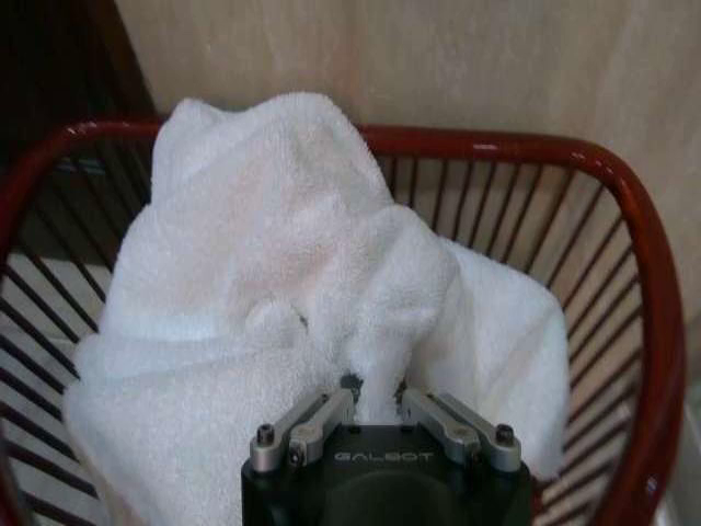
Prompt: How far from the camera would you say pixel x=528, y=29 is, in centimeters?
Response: Roughly 21.3 cm

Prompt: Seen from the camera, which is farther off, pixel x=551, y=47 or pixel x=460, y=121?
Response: Pixel x=460, y=121

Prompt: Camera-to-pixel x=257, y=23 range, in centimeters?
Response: Roughly 22.9 cm

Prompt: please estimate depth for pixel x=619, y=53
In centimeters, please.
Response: Roughly 21.6 cm

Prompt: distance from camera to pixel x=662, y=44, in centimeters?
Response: Roughly 21.2 cm

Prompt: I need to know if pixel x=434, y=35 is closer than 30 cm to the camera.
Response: Yes

